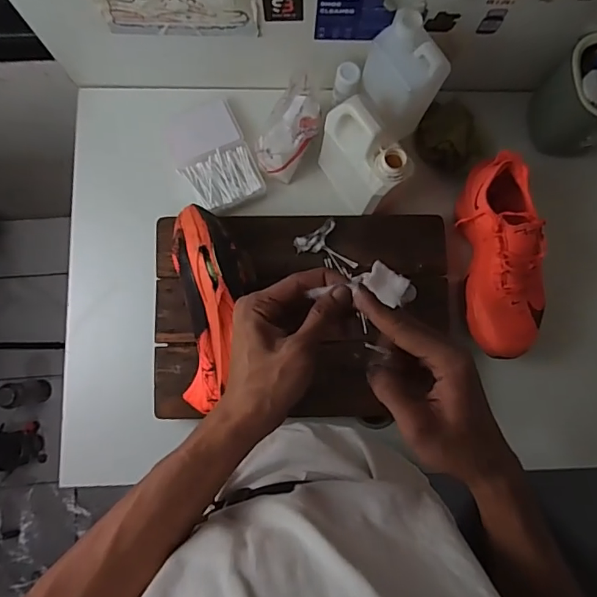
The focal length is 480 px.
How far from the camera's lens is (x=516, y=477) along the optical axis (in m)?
0.346

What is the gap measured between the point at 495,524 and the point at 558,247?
53.9 centimetres

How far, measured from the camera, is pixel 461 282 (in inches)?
28.10

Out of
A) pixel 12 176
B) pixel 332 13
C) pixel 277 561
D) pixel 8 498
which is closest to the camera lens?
pixel 277 561

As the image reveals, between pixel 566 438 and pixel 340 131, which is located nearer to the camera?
pixel 340 131

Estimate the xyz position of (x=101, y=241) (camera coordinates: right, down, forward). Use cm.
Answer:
(-30.1, -8.8, 73.4)

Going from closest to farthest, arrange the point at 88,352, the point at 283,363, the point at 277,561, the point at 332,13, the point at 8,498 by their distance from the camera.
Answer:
the point at 277,561
the point at 283,363
the point at 332,13
the point at 88,352
the point at 8,498

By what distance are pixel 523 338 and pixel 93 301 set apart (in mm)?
625

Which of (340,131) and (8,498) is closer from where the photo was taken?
(340,131)

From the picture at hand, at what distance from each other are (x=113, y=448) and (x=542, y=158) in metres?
0.814

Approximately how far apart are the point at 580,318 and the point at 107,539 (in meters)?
0.709

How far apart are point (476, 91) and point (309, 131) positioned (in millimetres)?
288

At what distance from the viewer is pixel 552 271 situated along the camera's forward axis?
75.3 centimetres

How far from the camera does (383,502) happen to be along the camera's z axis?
1.207ft

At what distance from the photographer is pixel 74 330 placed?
0.708 meters

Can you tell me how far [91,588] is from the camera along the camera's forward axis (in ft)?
1.075

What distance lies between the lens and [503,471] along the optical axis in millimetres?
341

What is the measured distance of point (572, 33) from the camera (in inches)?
24.95

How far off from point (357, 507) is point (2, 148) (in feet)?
3.871

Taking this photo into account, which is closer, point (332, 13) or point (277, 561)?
point (277, 561)

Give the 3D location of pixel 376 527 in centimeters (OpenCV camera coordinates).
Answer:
(5.6, 16.2, 34.4)

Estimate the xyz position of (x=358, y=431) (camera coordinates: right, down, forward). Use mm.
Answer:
(70, 154, 558)

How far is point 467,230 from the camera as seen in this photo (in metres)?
0.719
